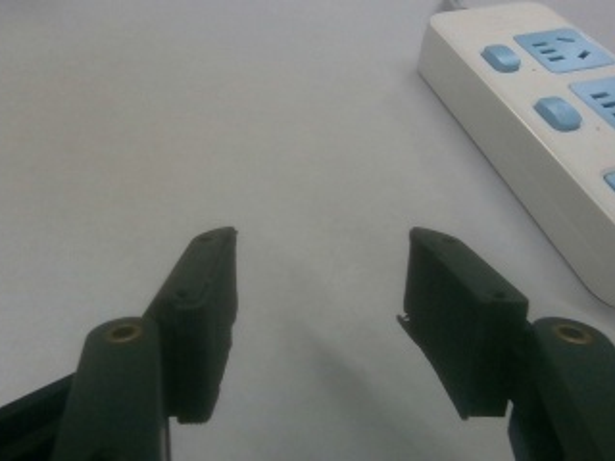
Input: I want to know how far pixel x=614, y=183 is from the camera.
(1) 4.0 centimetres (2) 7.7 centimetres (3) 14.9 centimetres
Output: (3) 14.9 centimetres
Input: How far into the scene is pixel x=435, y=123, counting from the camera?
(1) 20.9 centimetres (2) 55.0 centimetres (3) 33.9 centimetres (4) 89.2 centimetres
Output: (1) 20.9 centimetres
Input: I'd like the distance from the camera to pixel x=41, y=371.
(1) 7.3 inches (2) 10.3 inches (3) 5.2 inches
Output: (3) 5.2 inches
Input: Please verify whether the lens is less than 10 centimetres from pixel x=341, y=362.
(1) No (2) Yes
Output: (1) No
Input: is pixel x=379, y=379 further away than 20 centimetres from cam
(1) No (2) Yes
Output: (1) No
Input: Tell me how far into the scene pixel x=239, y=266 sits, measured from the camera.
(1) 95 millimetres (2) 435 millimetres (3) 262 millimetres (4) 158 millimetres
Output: (4) 158 millimetres
